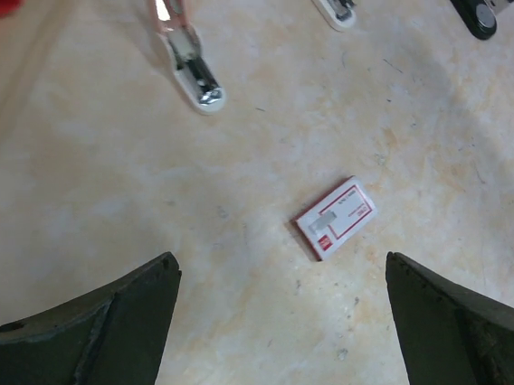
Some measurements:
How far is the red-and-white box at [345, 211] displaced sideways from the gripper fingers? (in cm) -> Right 5.0 cm
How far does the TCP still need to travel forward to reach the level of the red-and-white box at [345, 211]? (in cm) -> 10.6 cm
